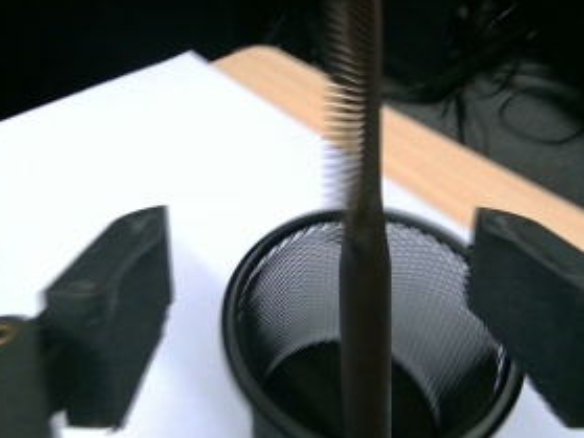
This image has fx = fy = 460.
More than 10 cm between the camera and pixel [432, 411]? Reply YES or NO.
YES.
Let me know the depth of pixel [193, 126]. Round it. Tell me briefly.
Its depth is about 38 cm.
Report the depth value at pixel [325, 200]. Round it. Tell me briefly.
Estimated at 32 cm.
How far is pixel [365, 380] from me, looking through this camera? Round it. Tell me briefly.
It's roughly 10 cm from the lens.
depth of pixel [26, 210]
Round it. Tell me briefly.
That's 31 cm.
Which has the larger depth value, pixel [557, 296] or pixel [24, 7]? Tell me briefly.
pixel [24, 7]
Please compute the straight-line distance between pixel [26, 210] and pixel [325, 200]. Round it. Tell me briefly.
Looks like 21 cm.
